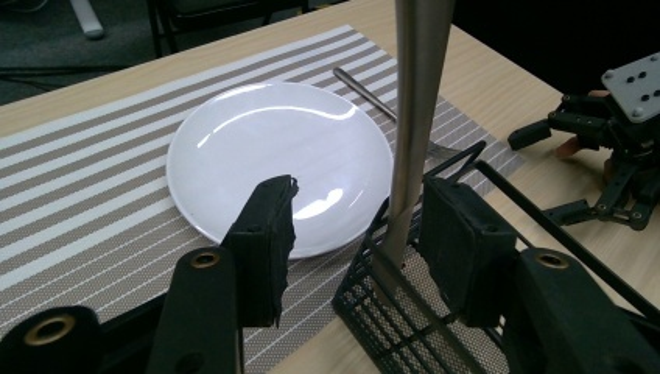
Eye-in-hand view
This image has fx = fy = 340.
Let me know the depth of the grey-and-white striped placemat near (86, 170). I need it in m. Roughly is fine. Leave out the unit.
0.29
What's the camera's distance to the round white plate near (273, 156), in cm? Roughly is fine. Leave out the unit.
32
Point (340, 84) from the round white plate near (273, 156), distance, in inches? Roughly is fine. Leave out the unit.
5
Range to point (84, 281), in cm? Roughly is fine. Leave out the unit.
24
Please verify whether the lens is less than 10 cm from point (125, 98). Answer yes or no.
no
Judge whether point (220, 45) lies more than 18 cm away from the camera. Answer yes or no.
yes
